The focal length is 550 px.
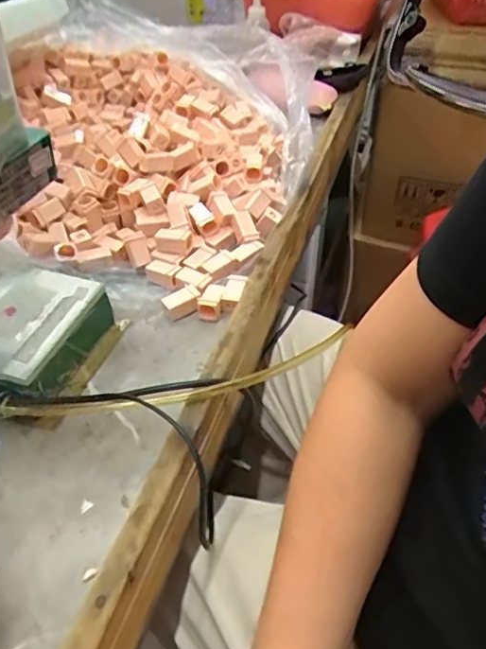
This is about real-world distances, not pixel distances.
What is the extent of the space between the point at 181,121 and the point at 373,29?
0.558 metres

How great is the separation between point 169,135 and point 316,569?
0.507m

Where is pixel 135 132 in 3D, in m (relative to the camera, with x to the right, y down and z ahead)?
(-0.124, -0.222, 0.638)

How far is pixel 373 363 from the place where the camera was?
1.118ft

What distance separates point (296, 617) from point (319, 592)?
0.062 feet

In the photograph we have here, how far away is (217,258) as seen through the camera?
56.2cm

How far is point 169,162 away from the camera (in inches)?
24.40

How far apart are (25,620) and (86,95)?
0.651m

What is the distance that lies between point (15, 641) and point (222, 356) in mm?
239

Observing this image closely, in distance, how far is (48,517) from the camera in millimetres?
379

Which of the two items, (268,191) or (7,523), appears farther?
(268,191)

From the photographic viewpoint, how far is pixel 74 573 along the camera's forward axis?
0.352 m

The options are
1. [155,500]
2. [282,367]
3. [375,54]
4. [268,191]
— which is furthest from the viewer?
[375,54]

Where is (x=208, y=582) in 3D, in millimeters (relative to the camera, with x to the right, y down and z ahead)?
(-28, 206, 442)

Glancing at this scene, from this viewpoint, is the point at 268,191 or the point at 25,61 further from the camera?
the point at 25,61

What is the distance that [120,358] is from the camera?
0.492 m

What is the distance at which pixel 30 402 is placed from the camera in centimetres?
42.3

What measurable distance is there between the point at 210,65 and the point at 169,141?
0.175 meters

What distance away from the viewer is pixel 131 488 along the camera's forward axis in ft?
1.293

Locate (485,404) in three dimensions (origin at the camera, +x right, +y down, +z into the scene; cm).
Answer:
(11.3, 3.7, 26.0)

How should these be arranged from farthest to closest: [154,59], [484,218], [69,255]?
[154,59] → [69,255] → [484,218]

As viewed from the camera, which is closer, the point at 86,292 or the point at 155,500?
the point at 155,500

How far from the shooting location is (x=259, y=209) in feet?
1.943
